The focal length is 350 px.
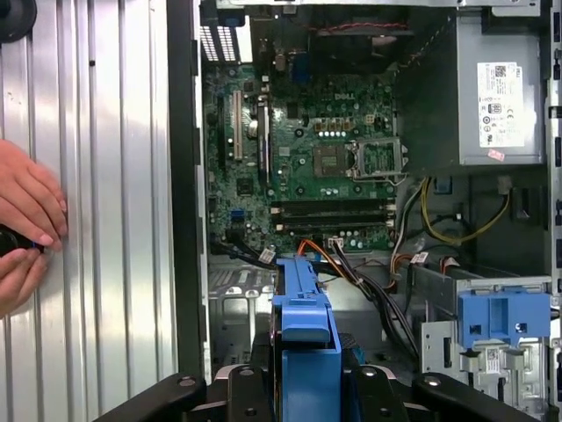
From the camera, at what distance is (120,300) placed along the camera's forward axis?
465 mm

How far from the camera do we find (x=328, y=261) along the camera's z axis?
16.12 inches

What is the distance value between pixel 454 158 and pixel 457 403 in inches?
11.02

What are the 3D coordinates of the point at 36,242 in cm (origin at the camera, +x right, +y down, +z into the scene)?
(-29.5, 3.2, 41.8)

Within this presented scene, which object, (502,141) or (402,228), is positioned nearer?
(502,141)

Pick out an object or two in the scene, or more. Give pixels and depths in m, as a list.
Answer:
- disk [303,326]: 0.122 m
- open case [183,219]: 0.294 m

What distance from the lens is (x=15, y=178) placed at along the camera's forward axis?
42.1cm

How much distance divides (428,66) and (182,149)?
0.904ft

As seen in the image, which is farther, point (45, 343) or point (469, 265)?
point (45, 343)

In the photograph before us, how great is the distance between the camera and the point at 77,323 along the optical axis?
463 millimetres

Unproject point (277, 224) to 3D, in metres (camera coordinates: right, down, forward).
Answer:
(-0.002, 0.011, 0.438)

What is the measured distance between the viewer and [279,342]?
0.431 feet

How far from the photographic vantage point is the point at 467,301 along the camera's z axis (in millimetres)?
310

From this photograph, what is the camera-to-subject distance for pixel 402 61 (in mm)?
411

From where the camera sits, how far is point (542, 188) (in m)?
0.320

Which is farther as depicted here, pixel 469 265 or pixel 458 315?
pixel 469 265

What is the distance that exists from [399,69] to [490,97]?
149mm

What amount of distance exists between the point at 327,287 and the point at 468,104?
279 millimetres
